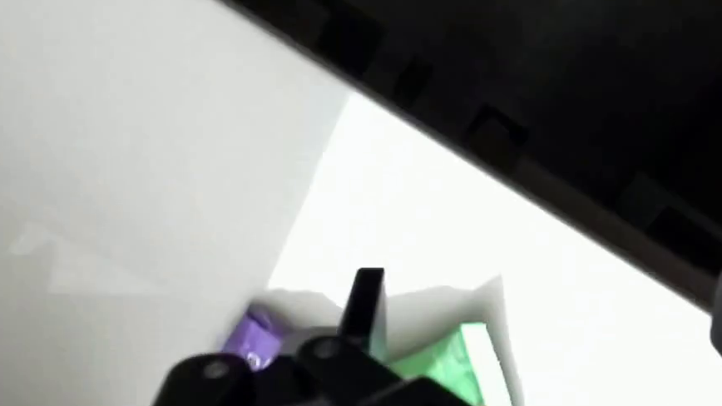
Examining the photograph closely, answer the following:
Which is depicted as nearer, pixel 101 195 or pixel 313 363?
pixel 313 363

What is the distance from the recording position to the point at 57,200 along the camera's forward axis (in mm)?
303

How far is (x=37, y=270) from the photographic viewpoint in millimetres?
313

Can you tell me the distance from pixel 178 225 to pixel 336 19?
166 mm

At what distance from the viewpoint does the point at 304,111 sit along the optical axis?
0.287 m

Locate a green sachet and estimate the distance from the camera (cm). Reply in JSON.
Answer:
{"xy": [447, 363], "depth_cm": 31.2}

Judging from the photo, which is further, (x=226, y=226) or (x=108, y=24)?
(x=226, y=226)

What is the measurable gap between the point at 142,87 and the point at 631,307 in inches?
10.33

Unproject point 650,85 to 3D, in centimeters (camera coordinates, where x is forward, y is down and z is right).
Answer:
(114.7, -23.1, 56.5)

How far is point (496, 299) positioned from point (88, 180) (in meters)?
0.204

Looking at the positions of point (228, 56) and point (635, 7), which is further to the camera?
point (635, 7)

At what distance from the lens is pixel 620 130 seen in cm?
117.4

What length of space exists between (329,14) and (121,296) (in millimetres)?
202

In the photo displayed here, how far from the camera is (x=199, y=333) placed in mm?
319

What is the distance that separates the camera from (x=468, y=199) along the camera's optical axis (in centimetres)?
29.5

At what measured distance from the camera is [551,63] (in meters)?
1.146

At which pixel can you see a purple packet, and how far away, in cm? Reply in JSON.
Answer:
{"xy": [253, 339], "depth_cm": 30.6}

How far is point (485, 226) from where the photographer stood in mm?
299

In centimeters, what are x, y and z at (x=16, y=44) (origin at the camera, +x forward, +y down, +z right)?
(28.4, -6.7, -14.6)
